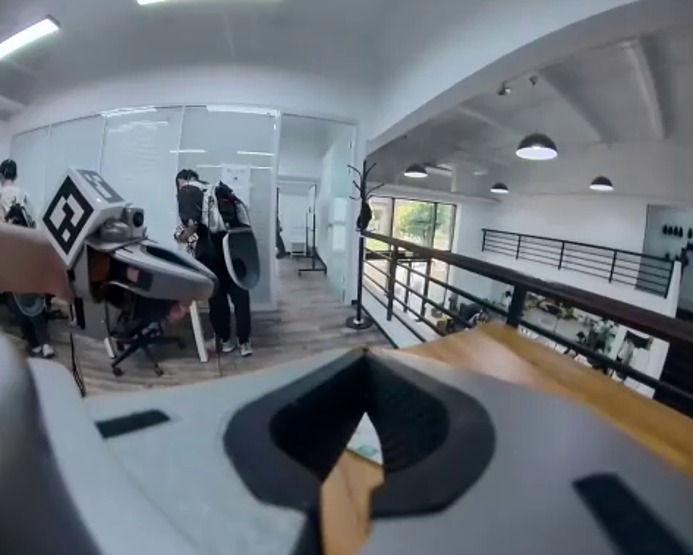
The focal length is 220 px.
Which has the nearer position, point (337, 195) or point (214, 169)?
point (214, 169)

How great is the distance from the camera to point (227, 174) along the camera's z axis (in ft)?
6.970

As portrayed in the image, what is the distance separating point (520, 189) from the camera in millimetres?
5188

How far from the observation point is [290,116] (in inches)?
82.72

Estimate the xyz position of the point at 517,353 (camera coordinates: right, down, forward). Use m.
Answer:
(0.631, 0.310, 0.687)

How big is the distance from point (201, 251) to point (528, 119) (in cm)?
576.8

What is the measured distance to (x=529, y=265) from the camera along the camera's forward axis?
545.0 cm

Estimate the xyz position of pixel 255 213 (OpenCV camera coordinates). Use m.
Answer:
(-1.022, -0.692, 2.336)

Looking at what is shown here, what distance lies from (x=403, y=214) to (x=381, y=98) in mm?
4755

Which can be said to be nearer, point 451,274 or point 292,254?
point 292,254

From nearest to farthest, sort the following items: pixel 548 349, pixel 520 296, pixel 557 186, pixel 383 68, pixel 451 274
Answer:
1. pixel 548 349
2. pixel 520 296
3. pixel 383 68
4. pixel 557 186
5. pixel 451 274

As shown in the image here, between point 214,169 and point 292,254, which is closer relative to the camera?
point 214,169

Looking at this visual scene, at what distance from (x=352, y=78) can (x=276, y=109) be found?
1011 millimetres

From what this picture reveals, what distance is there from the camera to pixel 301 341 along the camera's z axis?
2208 mm

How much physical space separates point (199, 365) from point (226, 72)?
115.68 inches

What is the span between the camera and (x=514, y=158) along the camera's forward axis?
15.883ft

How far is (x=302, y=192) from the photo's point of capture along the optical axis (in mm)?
4940

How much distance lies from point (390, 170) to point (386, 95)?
3.394 m

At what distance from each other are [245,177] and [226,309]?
1395mm

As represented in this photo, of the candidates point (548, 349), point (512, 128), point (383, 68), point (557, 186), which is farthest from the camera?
point (557, 186)

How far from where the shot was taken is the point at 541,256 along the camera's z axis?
5.074 m

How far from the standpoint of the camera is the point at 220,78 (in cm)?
170.4

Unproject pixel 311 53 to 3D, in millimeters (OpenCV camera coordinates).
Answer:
(-494, -2565, 1815)
